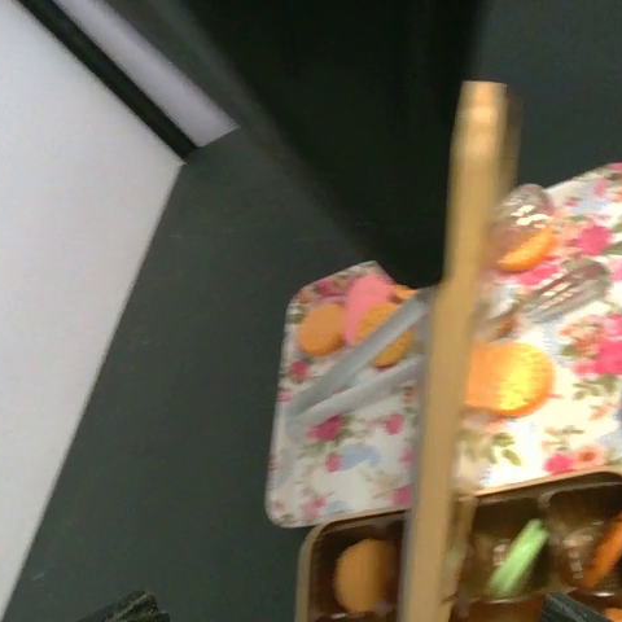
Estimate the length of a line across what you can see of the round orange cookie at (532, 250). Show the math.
True span ~ 4.0 cm
Endpoints: (505, 270), (554, 235)
Apparent span = sqrt((554 - 505)**2 + (270 - 235)**2) = 60 px
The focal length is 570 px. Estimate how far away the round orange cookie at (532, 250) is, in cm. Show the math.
Distance from the camera = focal length * true span / apparent span = 570 * 4.0 / 60 = 38.0 cm
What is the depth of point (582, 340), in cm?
34.6
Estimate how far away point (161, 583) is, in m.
0.43
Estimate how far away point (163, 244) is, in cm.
74.7
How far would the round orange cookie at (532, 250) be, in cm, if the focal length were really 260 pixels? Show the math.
Distance from the camera = focal length * true span / apparent span = 260 * 4.0 / 60 = 17.3 cm
